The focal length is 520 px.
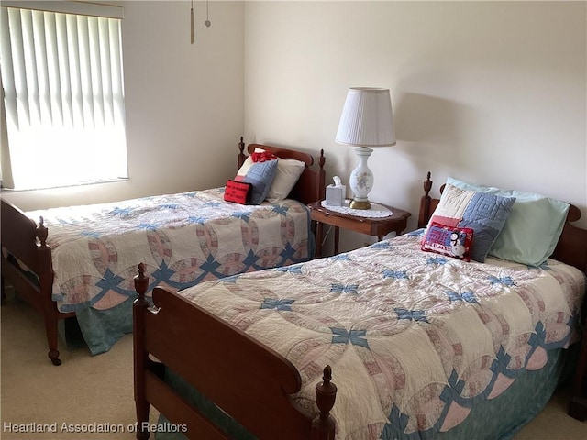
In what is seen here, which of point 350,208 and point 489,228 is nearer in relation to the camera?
point 489,228

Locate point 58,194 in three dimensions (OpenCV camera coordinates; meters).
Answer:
(-1.69, -0.18, 3.76)

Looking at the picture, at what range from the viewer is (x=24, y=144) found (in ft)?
11.6

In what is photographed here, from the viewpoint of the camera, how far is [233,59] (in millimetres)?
4496

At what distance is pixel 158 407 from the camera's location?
6.79ft

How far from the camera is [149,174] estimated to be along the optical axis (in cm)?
420

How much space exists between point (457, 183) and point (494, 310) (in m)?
1.08

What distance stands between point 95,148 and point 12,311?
50.2 inches

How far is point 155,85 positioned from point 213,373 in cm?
291

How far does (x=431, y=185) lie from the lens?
328 centimetres

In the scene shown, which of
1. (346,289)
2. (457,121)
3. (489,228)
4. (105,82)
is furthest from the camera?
(105,82)

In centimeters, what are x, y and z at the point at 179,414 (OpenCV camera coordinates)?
(-42, 72, 194)

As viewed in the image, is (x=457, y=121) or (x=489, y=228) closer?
(x=489, y=228)

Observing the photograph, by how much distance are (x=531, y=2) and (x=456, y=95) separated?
0.62 meters

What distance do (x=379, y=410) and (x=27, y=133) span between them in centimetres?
306

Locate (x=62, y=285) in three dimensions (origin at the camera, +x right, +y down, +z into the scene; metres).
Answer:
(-1.24, 0.35, 2.80)

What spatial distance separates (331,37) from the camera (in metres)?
3.80

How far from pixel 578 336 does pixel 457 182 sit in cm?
104

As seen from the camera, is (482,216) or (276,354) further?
(482,216)

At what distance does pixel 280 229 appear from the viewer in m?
3.69

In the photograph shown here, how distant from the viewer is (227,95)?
454cm

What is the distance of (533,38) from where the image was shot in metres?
2.77

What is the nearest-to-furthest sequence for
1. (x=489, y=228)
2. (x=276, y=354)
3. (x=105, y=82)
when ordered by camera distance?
(x=276, y=354) → (x=489, y=228) → (x=105, y=82)
